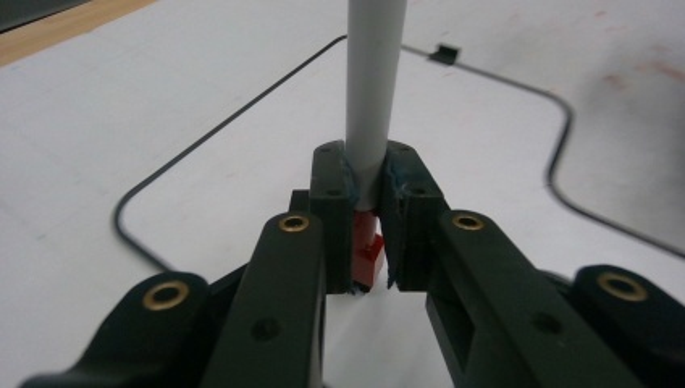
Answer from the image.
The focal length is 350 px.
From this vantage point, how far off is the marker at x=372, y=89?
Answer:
3.3 inches
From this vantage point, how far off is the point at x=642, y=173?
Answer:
7.0 inches
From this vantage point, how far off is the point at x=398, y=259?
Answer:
3.3 inches
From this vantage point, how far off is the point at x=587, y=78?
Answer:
9.1 inches
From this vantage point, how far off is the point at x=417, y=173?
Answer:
3.6 inches
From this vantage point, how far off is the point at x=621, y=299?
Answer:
2.2 inches
